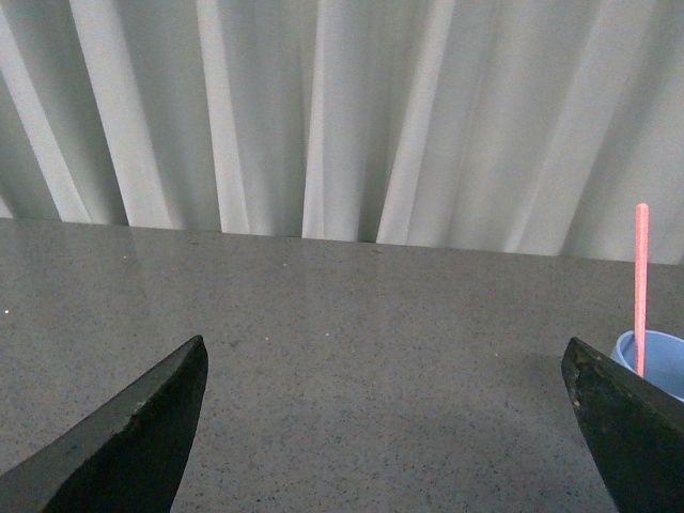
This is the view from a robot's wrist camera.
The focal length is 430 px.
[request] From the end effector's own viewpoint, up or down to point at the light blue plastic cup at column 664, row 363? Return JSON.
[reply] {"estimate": "down"}
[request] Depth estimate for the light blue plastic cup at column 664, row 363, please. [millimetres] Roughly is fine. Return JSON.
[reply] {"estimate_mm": 369}
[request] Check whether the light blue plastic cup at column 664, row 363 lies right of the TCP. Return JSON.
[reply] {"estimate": true}
